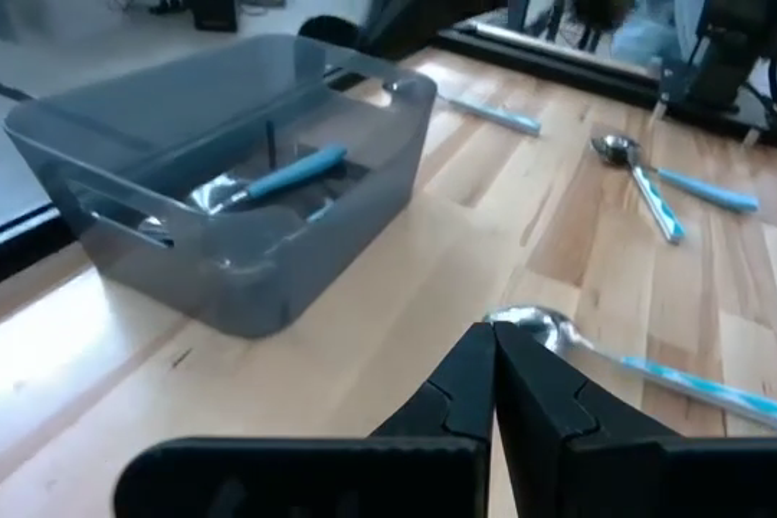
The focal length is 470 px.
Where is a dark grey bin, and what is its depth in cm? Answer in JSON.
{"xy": [128, 138], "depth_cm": 27.1}
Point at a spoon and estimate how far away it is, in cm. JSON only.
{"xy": [541, 321], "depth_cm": 25.9}
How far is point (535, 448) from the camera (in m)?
0.071
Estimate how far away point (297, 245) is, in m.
0.212
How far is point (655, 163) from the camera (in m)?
0.458
